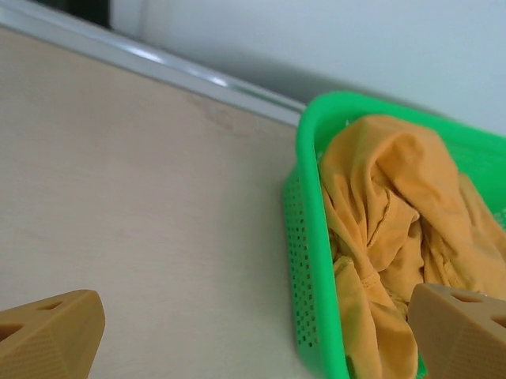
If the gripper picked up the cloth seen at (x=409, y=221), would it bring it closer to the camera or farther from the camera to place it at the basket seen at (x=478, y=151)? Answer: farther
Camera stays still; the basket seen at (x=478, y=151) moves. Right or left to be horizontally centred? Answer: left
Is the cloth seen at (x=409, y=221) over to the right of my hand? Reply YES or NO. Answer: YES
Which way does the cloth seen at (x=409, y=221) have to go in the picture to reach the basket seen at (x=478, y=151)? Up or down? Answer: up
